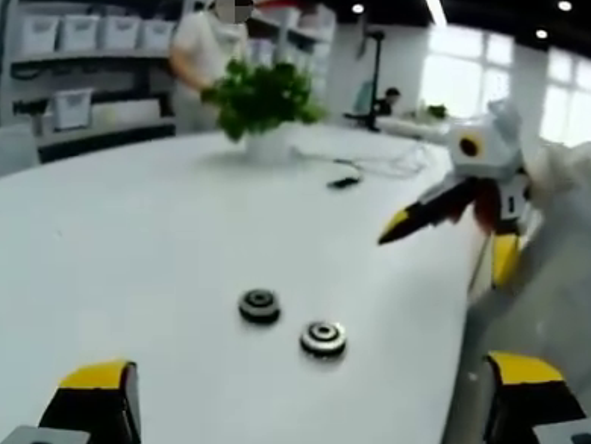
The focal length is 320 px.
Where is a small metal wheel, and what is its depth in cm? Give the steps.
Pixel: (322, 340)
Edges: (300, 340), (346, 340)
Size in pixels = 346 − 300 = 46 px
Real size ≈ 4.2 cm
Distance from the camera = focal length × real size ÷ size in pixels = 320 × 4.2 ÷ 46 = 29.2 cm
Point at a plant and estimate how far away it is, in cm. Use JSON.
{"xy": [258, 97], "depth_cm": 83.9}
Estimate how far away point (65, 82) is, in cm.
188.0
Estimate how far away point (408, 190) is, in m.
0.824
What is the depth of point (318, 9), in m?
4.022
